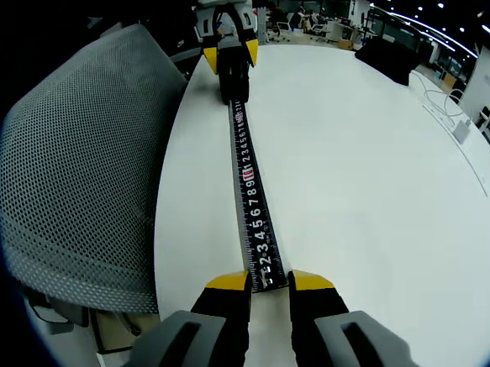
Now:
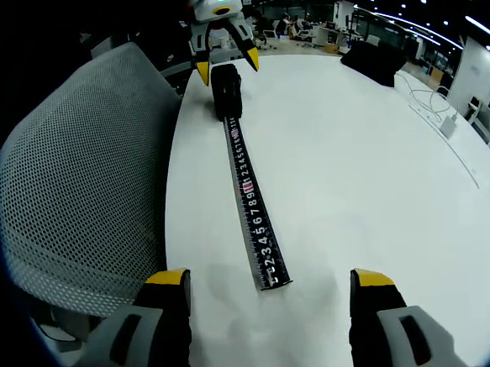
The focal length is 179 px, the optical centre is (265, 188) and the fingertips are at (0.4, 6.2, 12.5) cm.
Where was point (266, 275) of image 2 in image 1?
[260, 276]
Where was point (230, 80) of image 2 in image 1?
[237, 62]
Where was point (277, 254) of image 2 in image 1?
[275, 253]
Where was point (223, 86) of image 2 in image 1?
[229, 67]
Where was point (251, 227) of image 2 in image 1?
[248, 219]
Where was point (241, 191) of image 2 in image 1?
[240, 179]
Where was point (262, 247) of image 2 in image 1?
[258, 243]
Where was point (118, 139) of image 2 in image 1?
[121, 121]
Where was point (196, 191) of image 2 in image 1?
[193, 177]
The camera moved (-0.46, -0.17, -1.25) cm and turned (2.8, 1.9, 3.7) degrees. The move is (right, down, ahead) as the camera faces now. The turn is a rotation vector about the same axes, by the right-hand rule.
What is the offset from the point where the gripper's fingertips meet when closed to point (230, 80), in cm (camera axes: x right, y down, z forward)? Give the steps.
In image 1: (237, 62)
Lens distortion: too large to triangulate
Depth ≈ 23.1 cm
Right of the camera ≈ -5.2 cm
Down from the camera ≈ -16.4 cm
Offset = (right, down, depth) − fingertips = (-5.2, -16.4, 23.1) − (0.4, 6.2, 12.5) = (-5.6, -22.6, 10.6) cm
Would closing now pinch that exact spot? no
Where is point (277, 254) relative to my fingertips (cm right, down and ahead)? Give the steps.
In image 1: (275, 253)
Lens distortion: small
Corrected for the turn = (275, 253) rotated by (-2.8, -1.9, -3.7) degrees = (274, 262)
Parallax in y = 262 − 254 = 8 px, too small to triangulate
Depth ≈ 14.0 cm
Right of the camera ≈ 1.0 cm
Down from the camera ≈ 5.5 cm
Offset = (right, down, depth) − fingertips = (1.0, 5.5, 14.0) − (0.4, 6.2, 12.5) = (0.6, -0.7, 1.5) cm
Would closing now pinch that exact spot? maybe
